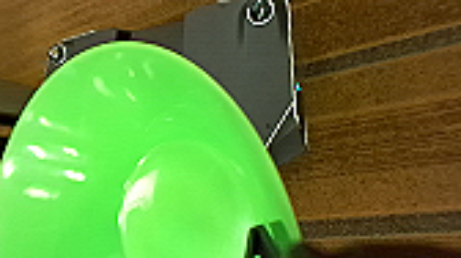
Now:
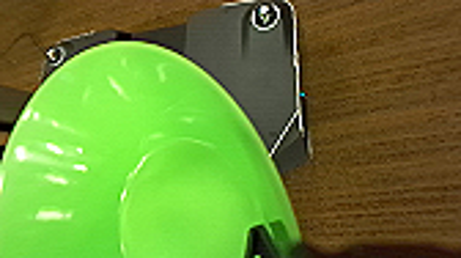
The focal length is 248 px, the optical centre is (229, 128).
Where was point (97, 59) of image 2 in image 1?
on the gripper
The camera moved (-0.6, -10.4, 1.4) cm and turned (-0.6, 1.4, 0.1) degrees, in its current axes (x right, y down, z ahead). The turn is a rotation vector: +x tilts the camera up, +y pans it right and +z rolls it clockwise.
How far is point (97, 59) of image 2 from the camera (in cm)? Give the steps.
In image 1: it moves with the camera, so can't triangulate
Estimated depth: about 16.1 cm
